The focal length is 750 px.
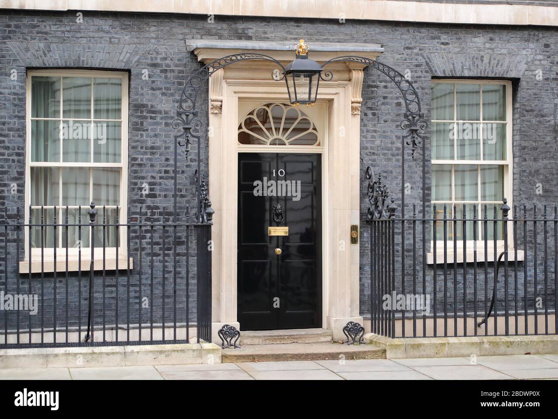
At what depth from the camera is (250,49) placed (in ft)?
29.7

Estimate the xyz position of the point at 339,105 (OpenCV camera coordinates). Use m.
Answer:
(0.77, -1.32, 9.55)

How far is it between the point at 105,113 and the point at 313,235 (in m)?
3.06

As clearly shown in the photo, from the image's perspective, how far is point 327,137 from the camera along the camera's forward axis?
32.0ft

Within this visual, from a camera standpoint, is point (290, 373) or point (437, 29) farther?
point (437, 29)

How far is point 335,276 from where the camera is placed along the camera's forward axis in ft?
31.1

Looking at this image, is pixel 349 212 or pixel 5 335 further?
pixel 349 212

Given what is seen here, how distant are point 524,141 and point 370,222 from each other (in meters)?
2.47

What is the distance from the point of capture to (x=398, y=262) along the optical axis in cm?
968

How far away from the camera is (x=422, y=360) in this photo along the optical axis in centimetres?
847

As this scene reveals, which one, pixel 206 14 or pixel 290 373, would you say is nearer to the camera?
pixel 290 373

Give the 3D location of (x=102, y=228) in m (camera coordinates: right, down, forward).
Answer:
(-2.15, 0.23, 9.09)

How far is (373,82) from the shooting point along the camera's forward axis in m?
9.73

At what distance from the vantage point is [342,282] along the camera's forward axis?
9.47 meters

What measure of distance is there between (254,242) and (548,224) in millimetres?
3995

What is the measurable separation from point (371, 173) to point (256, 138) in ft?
5.10

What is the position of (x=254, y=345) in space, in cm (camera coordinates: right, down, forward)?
(-30, 166, 914)

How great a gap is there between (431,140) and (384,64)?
1256mm

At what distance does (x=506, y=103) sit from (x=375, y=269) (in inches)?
120

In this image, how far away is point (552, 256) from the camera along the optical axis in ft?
33.4

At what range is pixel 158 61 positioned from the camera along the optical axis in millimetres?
9238
